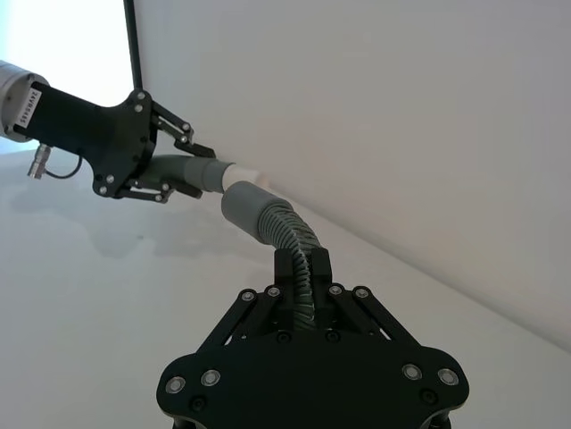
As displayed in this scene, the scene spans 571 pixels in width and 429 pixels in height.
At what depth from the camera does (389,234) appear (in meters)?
0.483

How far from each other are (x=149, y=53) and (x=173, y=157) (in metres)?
0.521

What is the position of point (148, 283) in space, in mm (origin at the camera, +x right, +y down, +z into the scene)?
(-156, 78, 392)

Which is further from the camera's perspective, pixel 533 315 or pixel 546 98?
pixel 533 315

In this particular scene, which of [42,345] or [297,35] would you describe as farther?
[297,35]

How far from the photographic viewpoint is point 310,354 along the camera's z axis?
0.109 metres

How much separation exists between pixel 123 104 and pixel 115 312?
0.694 ft

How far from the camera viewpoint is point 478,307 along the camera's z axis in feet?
1.306

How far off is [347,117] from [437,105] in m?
0.116

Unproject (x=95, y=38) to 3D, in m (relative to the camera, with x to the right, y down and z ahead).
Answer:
(-0.357, -0.325, 0.644)

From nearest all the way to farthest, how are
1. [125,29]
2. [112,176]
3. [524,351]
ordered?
[112,176], [524,351], [125,29]

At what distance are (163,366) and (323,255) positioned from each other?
0.230 metres

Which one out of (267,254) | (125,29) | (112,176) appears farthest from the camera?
(125,29)

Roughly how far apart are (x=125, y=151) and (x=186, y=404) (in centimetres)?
22.5

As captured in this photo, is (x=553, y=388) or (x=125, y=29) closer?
(x=553, y=388)

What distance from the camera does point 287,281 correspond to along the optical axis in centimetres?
15.7

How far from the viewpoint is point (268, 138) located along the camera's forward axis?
56.7 cm

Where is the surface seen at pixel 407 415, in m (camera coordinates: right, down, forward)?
(0.032, 0.053, 0.092)

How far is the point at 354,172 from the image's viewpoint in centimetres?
48.0

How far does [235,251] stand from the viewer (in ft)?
1.466

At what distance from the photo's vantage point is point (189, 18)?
576mm

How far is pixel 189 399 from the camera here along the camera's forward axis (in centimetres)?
9.6

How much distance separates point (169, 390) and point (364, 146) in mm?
402
